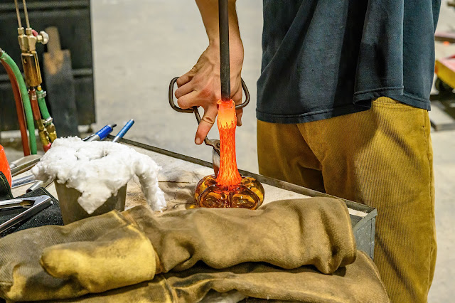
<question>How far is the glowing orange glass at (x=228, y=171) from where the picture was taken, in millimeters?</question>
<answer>Around 1482 millimeters.</answer>
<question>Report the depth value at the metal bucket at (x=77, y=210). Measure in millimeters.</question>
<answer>Its depth is about 1311 millimeters.</answer>
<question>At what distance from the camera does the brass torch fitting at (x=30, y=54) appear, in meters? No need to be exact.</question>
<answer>Around 1.87 meters.</answer>
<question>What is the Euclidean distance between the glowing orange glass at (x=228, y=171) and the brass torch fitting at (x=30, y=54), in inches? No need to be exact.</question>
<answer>About 26 inches apart.</answer>
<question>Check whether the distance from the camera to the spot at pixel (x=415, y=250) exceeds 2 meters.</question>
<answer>no</answer>
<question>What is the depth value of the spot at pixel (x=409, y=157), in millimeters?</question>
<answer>About 1585 millimeters from the camera.</answer>
